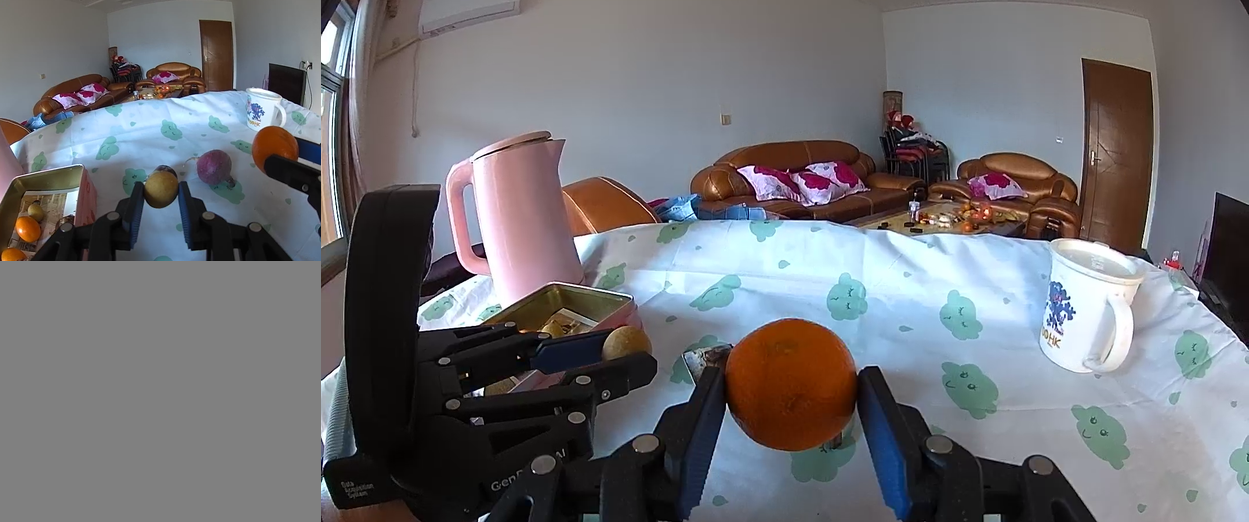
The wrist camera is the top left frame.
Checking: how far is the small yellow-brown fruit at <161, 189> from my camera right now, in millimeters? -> 103 millimeters
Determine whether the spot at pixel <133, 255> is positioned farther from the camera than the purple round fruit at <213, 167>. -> no
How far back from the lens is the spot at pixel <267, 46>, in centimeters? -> 191.6 centimeters
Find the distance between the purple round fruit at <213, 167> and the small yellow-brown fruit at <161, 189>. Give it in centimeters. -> 10.6 centimeters
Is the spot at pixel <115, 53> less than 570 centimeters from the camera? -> yes
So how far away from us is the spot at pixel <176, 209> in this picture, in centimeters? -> 17.3 centimeters
